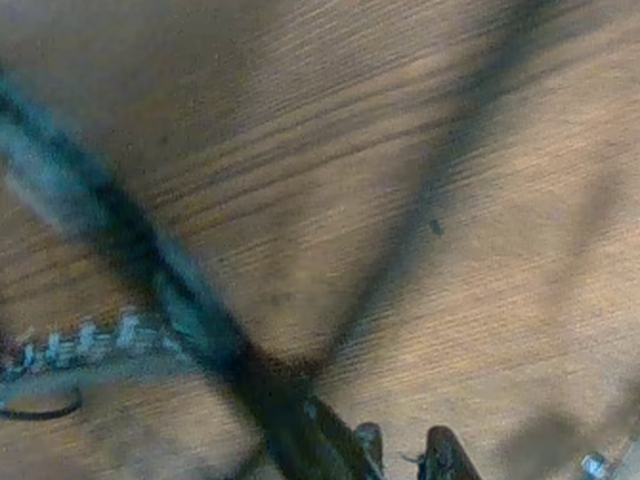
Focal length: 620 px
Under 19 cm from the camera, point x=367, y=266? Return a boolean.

false

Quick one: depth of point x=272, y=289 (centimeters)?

29.2

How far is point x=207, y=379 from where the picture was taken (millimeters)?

301

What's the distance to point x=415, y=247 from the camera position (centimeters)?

25.9

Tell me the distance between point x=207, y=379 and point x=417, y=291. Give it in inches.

4.4

